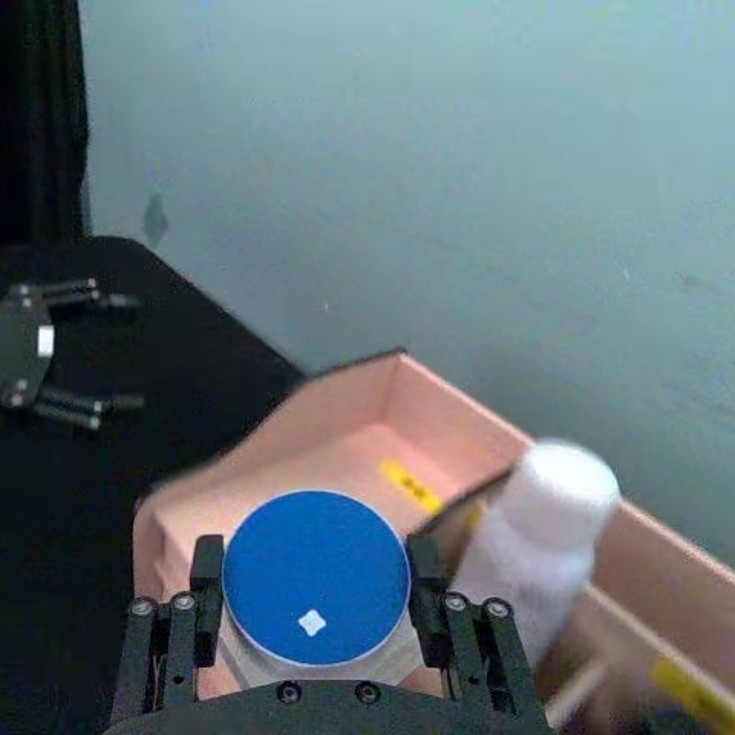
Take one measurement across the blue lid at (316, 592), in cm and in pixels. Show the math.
True size ≈ 4.3 cm
Opposite edges: (316, 490), (316, 666)
Size in the image = 666 - 490 = 176 px
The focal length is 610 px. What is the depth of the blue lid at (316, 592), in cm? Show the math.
Distance = focal length * true size / size in the image = 610 * 4.3 / 176 = 14.9 cm
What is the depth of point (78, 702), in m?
0.311
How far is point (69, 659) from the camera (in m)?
0.330
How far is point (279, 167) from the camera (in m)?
0.579
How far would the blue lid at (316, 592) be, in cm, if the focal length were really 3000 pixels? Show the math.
Distance = focal length * true size / size in the image = 3000 * 4.3 / 176 = 73.3 cm
